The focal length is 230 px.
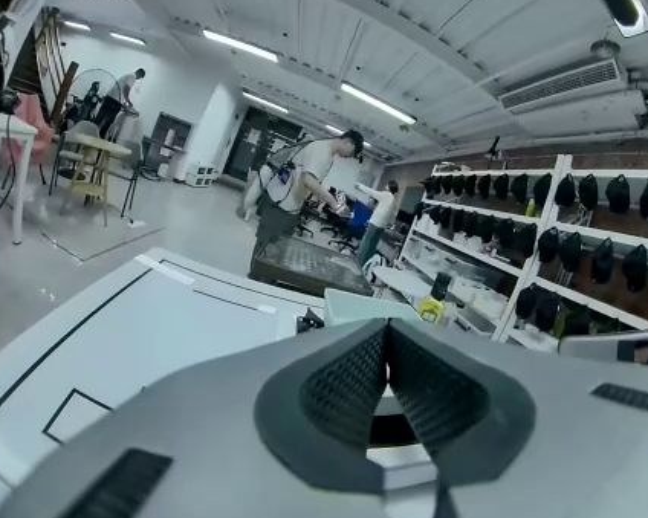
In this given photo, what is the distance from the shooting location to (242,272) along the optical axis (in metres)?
2.451

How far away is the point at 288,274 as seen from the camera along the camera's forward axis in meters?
1.111

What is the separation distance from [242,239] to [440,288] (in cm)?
317.5

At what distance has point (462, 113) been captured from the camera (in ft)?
8.048

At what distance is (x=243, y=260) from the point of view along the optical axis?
107.23 inches

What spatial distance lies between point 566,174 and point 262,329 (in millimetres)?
1981

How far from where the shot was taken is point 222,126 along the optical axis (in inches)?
181.27

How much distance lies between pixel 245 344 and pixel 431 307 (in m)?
0.370

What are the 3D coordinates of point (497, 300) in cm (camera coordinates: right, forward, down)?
(136.4, 155.6, 39.9)

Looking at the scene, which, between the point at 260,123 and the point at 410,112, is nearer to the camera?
the point at 410,112

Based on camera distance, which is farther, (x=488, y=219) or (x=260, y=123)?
(x=260, y=123)

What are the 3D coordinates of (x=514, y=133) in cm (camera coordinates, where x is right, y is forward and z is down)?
(262.8, 220.4, -170.2)

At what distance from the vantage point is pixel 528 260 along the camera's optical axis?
1.315 meters

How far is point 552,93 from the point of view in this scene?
3.262 feet

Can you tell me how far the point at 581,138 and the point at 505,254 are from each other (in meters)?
1.450

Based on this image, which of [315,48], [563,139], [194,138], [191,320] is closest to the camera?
[191,320]

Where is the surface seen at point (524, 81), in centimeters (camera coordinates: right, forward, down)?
(194.8, 129.4, -173.4)

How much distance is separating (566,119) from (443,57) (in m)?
1.370

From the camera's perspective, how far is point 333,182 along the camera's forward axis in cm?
499.5

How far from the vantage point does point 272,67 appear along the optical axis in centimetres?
342.4

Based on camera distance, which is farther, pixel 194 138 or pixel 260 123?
pixel 260 123

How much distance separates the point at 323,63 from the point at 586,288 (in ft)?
14.057

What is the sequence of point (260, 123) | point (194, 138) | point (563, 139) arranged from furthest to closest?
point (260, 123)
point (194, 138)
point (563, 139)
